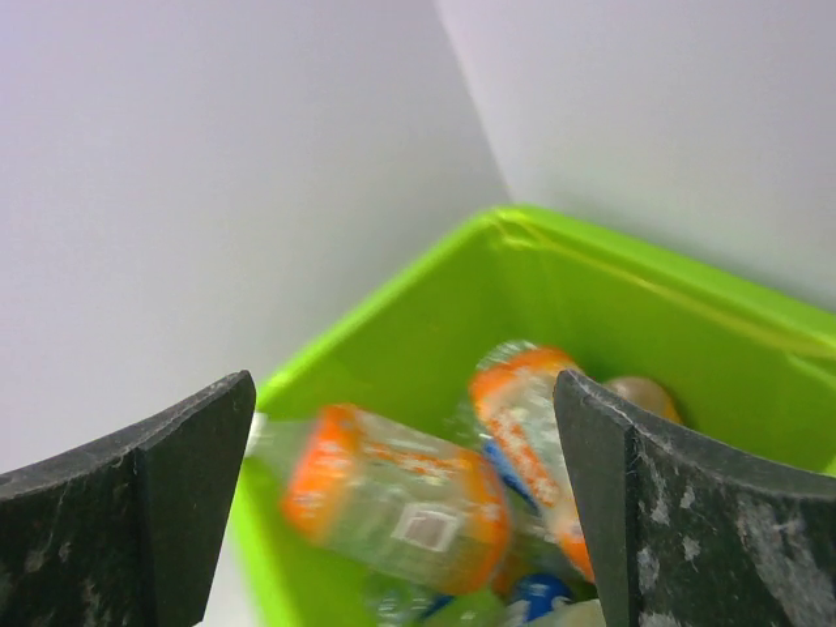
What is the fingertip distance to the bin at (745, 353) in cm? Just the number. 22.4
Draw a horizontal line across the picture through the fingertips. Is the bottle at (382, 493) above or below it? Below
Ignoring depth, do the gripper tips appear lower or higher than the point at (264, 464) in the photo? Higher
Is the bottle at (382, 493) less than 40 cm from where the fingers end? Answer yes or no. Yes
